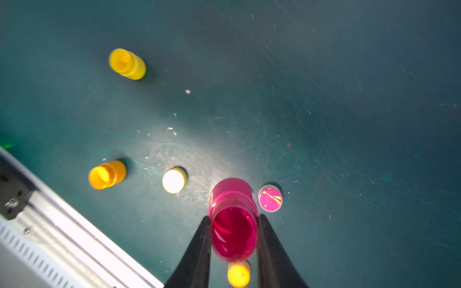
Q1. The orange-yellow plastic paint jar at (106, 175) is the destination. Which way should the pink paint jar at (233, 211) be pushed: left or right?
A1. Left

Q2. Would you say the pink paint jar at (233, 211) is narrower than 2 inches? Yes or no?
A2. Yes

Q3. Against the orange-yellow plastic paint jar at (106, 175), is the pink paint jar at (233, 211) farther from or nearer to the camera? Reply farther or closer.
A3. Closer

